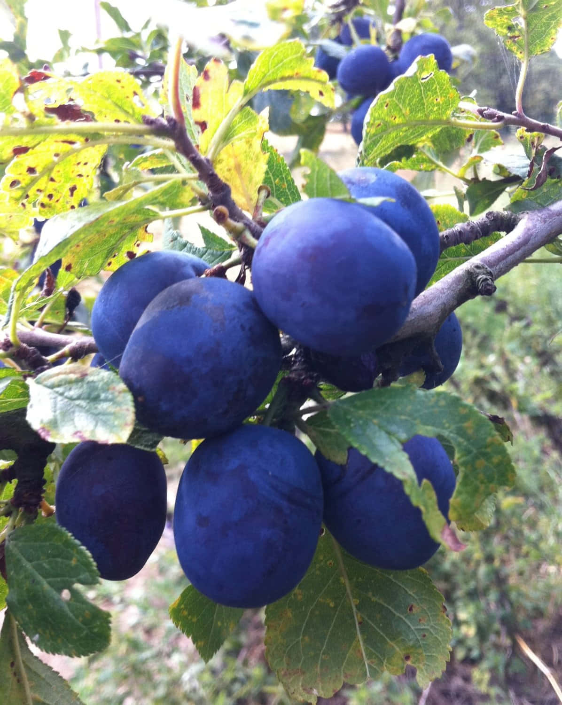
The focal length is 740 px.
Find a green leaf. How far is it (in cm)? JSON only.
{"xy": [431, 419], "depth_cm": 15.5}
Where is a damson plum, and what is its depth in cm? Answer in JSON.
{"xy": [248, 515], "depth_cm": 15.9}
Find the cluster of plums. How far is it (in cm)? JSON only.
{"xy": [232, 376], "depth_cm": 15.6}
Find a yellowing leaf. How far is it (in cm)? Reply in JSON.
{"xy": [244, 158], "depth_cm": 18.6}
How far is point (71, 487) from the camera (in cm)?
18.1
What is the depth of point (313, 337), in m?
0.15
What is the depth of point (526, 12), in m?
0.25
